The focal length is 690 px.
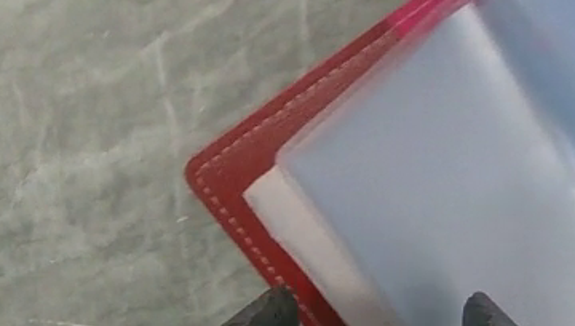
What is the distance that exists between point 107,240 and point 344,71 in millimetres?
68

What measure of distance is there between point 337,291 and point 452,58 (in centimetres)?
5.6

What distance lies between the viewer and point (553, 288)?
156 millimetres

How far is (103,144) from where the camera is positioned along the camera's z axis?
166 mm

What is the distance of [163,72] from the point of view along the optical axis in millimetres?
162

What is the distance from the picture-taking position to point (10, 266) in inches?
6.81

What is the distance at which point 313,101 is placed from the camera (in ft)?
0.521

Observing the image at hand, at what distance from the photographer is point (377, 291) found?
0.146 metres

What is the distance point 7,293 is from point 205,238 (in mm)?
49

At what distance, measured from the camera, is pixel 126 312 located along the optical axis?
0.569 ft

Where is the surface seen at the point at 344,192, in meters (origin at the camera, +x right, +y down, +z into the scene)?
(0.012, 0.006, 0.141)

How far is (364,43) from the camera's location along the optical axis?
157 mm

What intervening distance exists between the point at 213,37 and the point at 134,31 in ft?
0.055

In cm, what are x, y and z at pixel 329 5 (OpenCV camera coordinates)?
(1.0, -3.5, 15.7)

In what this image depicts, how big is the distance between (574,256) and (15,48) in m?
0.134

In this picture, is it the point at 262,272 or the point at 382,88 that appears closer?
the point at 382,88

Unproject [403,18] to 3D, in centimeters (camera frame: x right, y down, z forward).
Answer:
(2.6, -3.2, 15.3)

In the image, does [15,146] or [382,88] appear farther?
[15,146]

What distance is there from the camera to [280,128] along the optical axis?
161 millimetres

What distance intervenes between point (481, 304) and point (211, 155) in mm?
72
